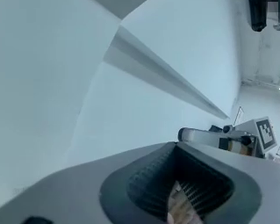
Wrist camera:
(1) Give an estimate of the distance between pixel <242, 139> and pixel <249, 135>. [centimeters]
Solution: 2.0
(2) distance camera pixel <242, 139>
[centimeters]
Solution: 19.8
(3) Relative to the camera, is pixel <258, 133> nearer than pixel <192, 188>? Yes or no?
Solution: no
